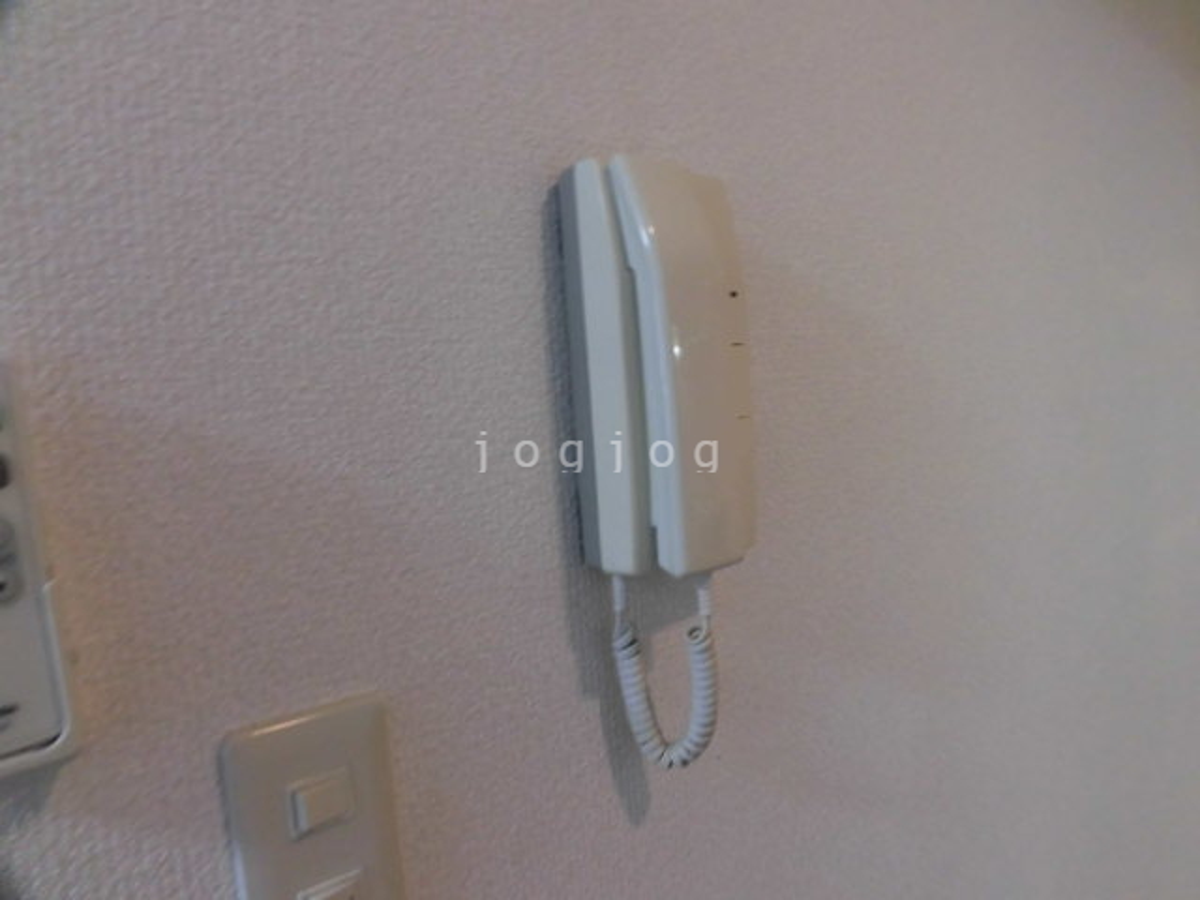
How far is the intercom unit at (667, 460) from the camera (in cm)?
43.6
